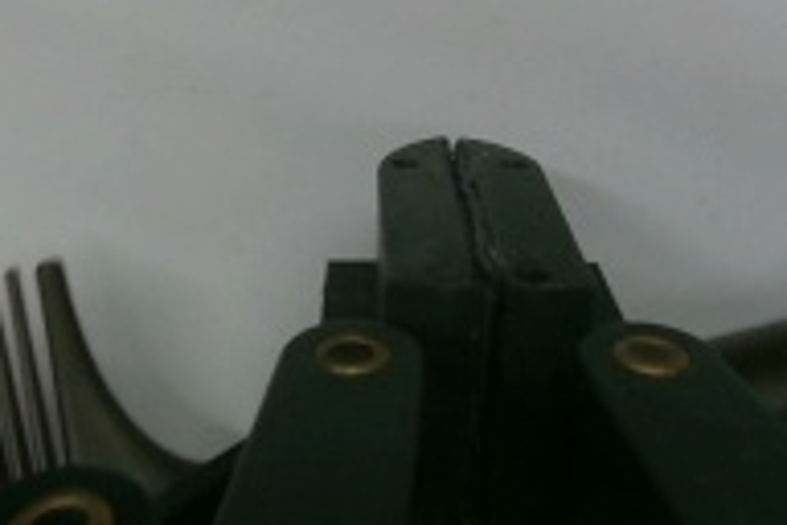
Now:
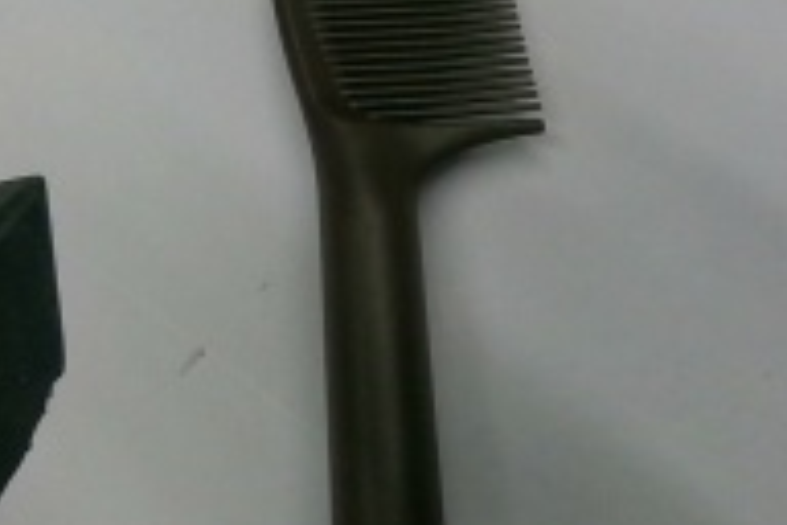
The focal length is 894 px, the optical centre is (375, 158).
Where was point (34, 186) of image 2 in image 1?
on the gripper
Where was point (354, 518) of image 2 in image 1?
out of view
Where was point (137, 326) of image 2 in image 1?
out of view
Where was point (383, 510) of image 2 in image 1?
out of view
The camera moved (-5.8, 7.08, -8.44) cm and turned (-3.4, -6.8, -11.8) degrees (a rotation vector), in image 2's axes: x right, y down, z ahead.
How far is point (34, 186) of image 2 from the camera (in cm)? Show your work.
Match in image 1: it moves with the camera, so can't triangulate
Depth ≈ 8.9 cm
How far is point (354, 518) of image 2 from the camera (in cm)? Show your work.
Match in image 1: out of view, so can't triangulate
Depth ≈ 15.3 cm
